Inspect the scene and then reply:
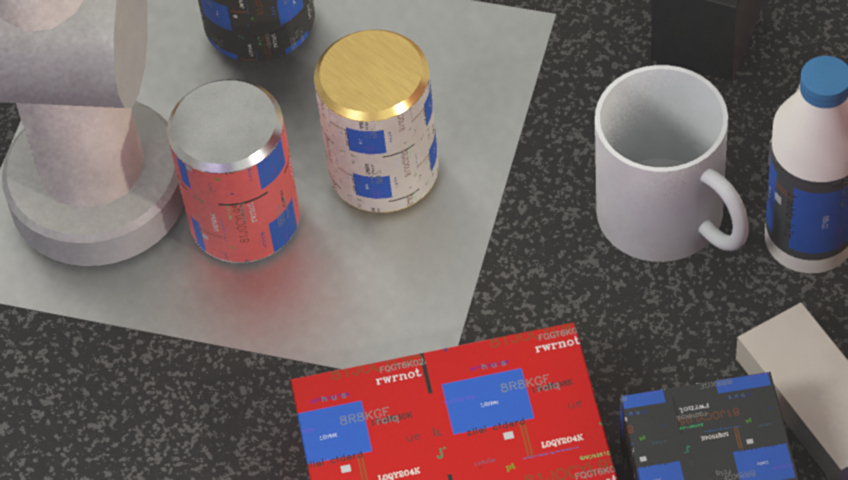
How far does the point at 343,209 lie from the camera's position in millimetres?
1741

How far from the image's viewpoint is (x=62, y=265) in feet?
5.676

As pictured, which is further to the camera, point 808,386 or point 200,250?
point 200,250

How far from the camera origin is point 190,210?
1692 millimetres

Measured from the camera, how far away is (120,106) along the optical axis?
5.251 ft

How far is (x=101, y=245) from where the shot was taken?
1.705m

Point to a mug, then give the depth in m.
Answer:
(664, 136), 1.722 m

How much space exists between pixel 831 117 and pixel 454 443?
30.1cm

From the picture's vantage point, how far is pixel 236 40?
179.2cm

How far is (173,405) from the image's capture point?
5.461 feet

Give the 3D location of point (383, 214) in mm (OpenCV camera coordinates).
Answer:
(-27, -17, 1736)

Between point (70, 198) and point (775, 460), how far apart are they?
1.621 feet

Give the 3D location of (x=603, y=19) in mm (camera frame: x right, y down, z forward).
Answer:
(125, -154, 1818)

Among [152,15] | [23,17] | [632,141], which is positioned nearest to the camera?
[23,17]

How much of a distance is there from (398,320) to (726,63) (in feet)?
0.953

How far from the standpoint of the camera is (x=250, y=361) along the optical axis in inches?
66.11

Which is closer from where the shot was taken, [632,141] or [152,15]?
[632,141]

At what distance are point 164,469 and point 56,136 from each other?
221mm
